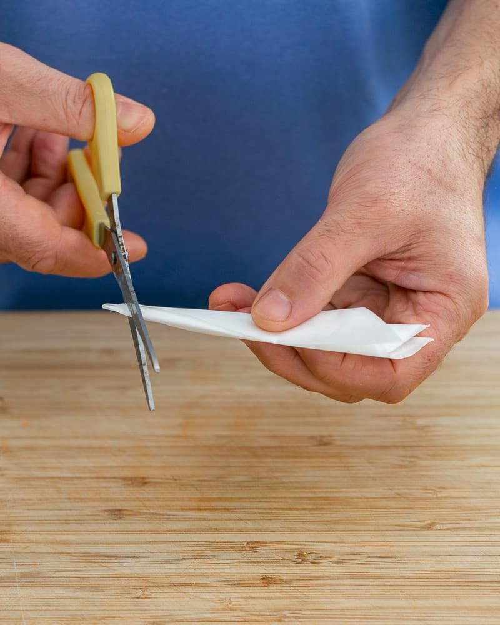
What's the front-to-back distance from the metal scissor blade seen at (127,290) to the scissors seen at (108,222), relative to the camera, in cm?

The scissors seen at (108,222) is farther by 6.7 cm.

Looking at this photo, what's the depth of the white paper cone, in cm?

41.5 cm or so.

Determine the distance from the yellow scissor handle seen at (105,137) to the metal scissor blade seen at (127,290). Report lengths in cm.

9.0 cm

